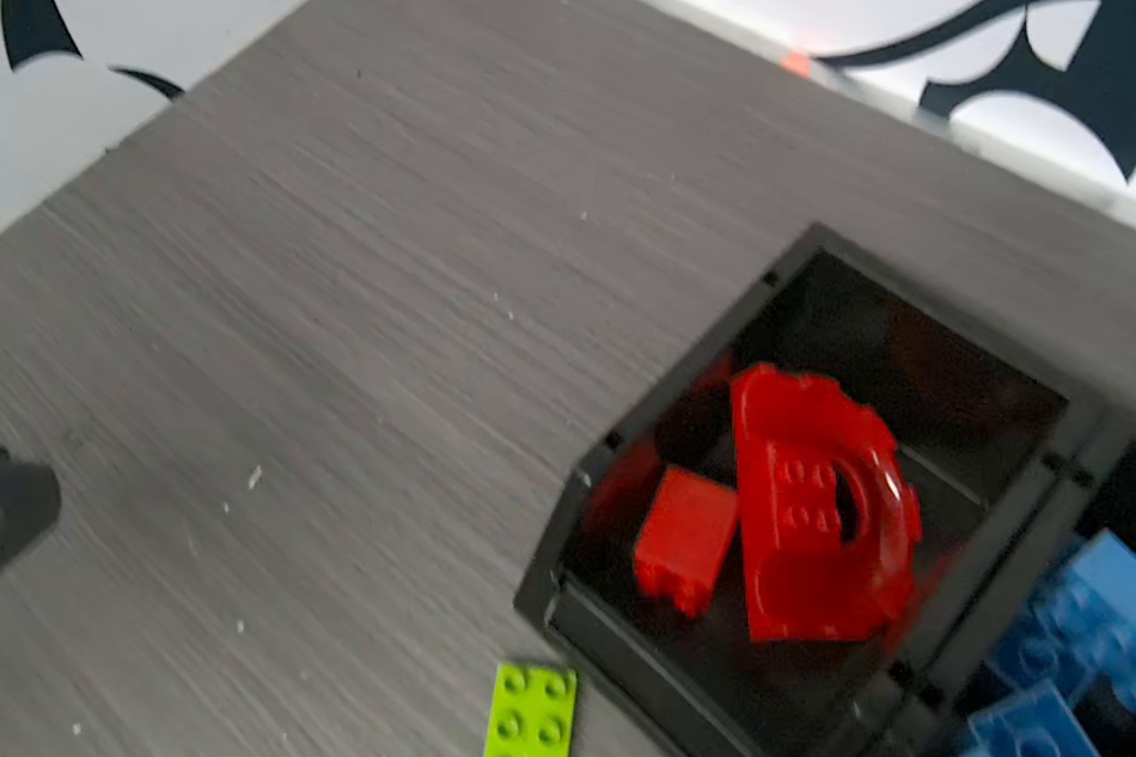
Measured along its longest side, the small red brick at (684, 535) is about five centimetres.
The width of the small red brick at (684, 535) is three centimetres.
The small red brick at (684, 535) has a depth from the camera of thirty-one centimetres.
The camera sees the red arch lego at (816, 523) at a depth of thirty centimetres.
